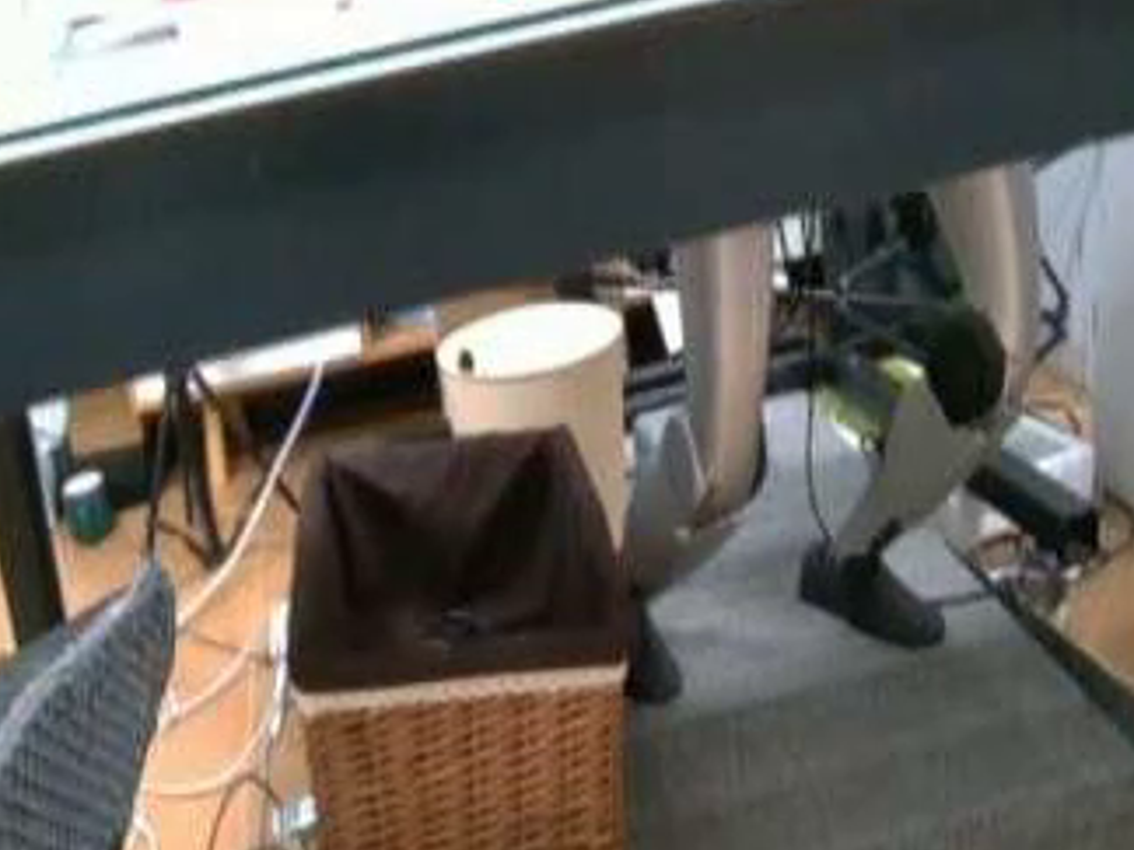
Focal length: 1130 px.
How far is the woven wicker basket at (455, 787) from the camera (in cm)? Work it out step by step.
Real size ≈ 28.9 cm
Edge pixels: (316, 799), (620, 775)
Size in pixels = √((620 − 316)² + (799 − 775)²) = 305 px
Depth = focal length × real size / size in pixels = 1130 × 28.9 / 305 = 107.1 cm
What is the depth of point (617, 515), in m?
1.546
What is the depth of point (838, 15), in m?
0.248
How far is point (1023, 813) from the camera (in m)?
1.114
